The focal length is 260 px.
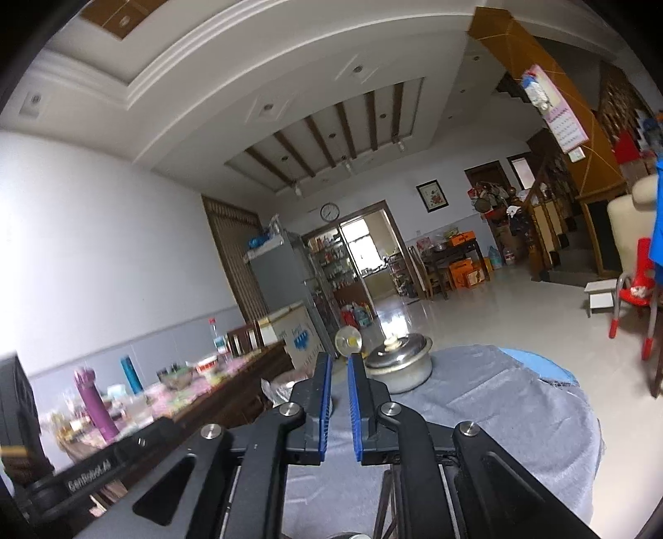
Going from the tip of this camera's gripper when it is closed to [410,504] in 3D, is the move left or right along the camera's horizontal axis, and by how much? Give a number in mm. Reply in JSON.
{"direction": "right", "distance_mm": 16}

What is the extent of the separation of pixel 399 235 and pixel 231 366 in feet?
14.190

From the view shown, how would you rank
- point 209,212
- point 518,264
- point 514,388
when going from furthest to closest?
point 518,264, point 209,212, point 514,388

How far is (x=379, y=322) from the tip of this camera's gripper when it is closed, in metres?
4.244

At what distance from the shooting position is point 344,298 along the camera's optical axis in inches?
193.16

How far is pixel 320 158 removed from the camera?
3.575 meters

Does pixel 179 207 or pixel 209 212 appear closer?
pixel 179 207

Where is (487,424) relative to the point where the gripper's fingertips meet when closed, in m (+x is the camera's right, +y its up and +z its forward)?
(0.285, -0.212, 0.243)

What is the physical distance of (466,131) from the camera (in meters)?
4.072

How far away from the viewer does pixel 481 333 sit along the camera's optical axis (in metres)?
2.077

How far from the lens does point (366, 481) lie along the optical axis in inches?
14.67

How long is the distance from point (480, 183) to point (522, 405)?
5.288 meters

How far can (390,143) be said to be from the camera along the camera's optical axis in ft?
12.420

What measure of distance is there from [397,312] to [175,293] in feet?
11.928

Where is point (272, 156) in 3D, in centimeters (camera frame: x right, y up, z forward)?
(-85.1, 180.7, 296.5)

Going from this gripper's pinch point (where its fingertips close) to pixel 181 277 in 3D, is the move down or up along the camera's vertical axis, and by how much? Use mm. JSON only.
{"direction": "up", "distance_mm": 173}

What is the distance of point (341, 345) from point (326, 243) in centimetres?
272.3

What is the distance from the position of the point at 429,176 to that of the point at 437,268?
1866mm

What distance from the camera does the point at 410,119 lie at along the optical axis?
3.127m

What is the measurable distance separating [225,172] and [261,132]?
0.768 meters

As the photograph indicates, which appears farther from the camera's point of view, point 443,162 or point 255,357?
point 443,162

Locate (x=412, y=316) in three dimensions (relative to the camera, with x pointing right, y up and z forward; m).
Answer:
(1.180, -0.367, 3.790)

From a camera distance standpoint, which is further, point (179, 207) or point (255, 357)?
point (179, 207)

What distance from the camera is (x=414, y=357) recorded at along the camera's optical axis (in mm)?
632

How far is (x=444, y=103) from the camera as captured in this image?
2.771 metres

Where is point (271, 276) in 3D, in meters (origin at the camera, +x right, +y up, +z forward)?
(-0.851, 0.214, 3.269)

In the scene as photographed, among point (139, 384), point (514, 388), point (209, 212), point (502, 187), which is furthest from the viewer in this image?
point (502, 187)
